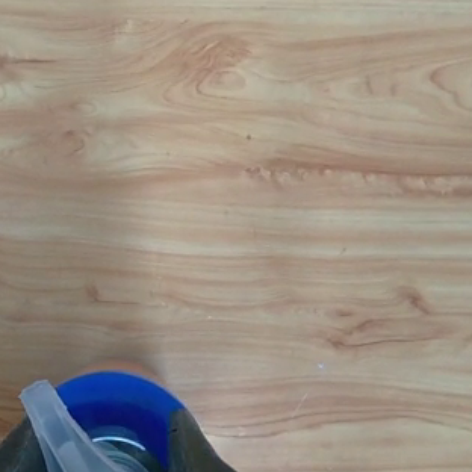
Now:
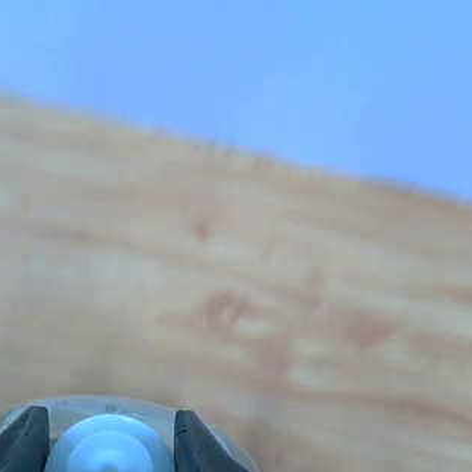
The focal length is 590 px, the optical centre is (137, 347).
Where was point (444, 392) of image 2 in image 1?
[343, 129]
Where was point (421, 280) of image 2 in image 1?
out of view
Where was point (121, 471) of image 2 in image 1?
moved
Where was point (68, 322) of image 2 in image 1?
out of view
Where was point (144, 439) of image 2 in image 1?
moved
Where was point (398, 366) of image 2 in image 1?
[264, 103]
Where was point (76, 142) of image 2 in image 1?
out of view
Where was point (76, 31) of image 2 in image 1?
out of view
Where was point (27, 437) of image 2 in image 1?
on the gripper
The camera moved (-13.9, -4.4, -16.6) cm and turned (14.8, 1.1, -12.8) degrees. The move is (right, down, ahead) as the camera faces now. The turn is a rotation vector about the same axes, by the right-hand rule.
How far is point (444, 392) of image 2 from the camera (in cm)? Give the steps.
In image 1: (343, 129)
Lens distortion: small
With the camera's turn undone = (343, 129) rotated by (-14.8, -1.1, 12.8) degrees = (345, 336)
Parallax in x = 345 - 444 = -99 px
Pixels from centre = 345 - 137 = 208 px
Depth = (focal length · move right - pixels from centre · move ahead) / parallax = (590 · (-13.9) - 208 · (-16.6)) / (-99) = (-8201 - (-3452.8)) / (-99) = -4748.2 / (-99) = 48.0 cm
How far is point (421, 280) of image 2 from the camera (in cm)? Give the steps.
In image 1: out of view, so can't triangulate
Estimated depth ≈ 49.7 cm
